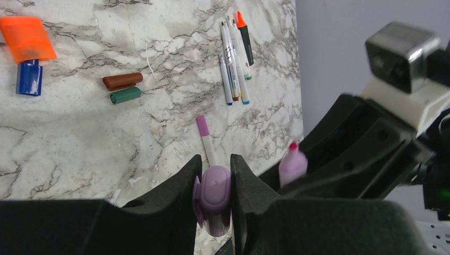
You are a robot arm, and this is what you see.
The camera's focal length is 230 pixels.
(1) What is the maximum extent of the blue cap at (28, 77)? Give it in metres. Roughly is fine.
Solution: 0.03 m
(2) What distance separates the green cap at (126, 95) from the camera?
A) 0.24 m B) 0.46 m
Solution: A
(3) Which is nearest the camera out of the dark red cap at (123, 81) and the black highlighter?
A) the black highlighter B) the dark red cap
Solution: B
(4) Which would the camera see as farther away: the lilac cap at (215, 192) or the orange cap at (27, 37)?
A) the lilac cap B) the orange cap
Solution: B
